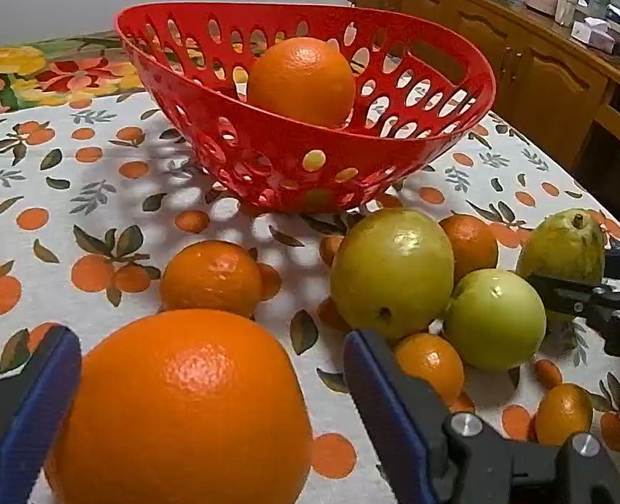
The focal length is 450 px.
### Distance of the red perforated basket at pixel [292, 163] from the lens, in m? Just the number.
0.21

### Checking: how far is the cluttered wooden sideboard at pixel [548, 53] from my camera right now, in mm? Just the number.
1276

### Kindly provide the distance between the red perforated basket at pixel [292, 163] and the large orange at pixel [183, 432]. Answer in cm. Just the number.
14

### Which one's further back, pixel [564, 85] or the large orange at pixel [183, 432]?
pixel [564, 85]

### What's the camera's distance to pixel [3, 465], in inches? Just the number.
2

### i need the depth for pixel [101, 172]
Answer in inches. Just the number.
11

